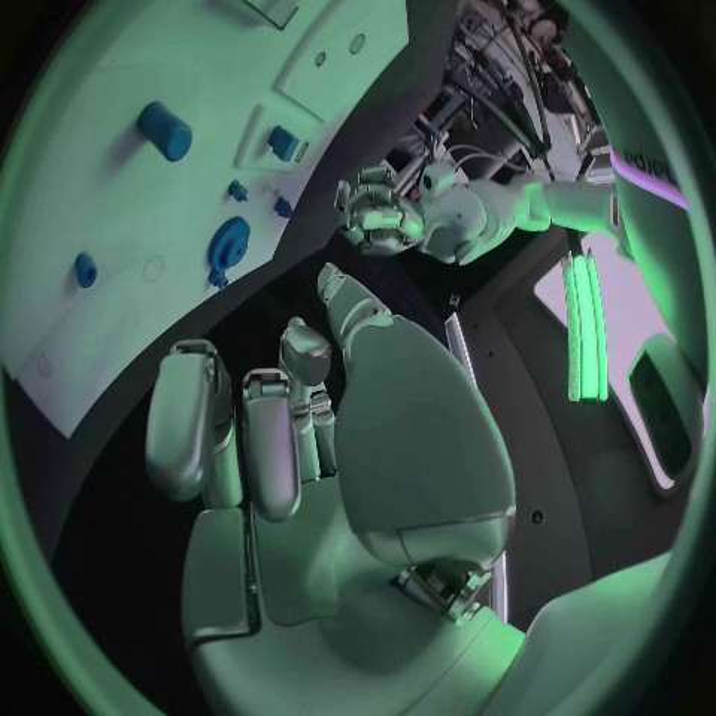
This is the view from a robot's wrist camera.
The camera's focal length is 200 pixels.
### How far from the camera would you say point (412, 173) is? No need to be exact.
1.3 m

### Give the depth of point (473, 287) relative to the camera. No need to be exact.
2.6 m

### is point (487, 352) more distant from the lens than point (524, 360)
yes

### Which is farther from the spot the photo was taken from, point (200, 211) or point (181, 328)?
point (181, 328)

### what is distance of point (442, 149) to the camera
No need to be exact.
1.1 m

